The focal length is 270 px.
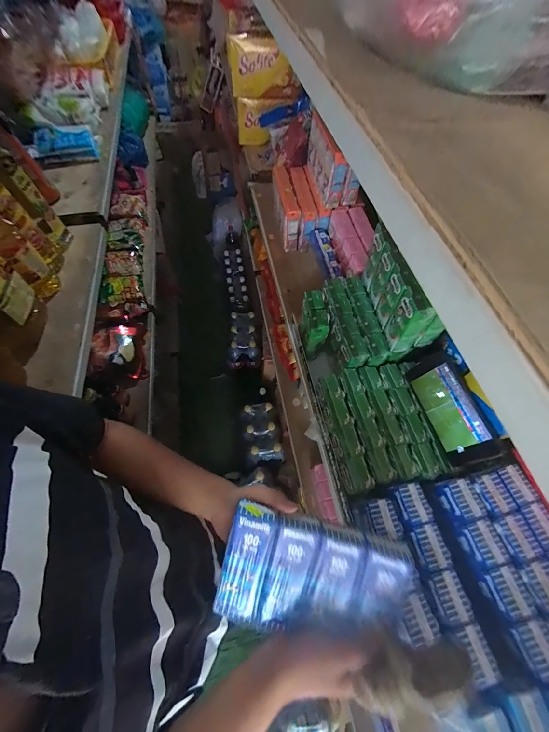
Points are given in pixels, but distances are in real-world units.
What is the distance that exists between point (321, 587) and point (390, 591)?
7.3 centimetres

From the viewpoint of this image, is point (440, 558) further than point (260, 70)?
No

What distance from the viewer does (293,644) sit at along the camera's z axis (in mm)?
299

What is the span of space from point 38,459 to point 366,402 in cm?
43.7

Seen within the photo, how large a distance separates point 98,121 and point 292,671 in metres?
1.767

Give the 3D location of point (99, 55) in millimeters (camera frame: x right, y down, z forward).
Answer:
(-747, -1323, 1166)

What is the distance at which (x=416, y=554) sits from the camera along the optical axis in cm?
35.4

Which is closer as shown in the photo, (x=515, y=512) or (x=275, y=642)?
(x=275, y=642)

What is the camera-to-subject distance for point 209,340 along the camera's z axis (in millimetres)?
1659

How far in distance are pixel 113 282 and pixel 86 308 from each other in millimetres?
698

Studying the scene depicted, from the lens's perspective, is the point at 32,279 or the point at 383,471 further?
the point at 32,279

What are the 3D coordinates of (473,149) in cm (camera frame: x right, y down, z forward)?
(14.0, -15.2, 19.3)

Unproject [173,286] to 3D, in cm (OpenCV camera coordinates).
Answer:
(-66.5, -52.2, 180.0)

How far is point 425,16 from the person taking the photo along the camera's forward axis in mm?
213

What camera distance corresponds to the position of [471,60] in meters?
0.229

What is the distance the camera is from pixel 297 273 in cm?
83.4

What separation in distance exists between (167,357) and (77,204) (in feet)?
2.783

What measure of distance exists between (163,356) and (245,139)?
1.100m

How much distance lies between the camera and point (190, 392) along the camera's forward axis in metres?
1.492

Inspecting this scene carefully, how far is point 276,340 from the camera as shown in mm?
1064

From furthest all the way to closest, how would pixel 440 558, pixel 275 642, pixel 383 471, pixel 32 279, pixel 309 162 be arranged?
pixel 309 162
pixel 32 279
pixel 383 471
pixel 440 558
pixel 275 642

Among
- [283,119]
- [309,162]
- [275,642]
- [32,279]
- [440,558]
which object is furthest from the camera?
[283,119]

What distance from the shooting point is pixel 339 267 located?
0.674 m
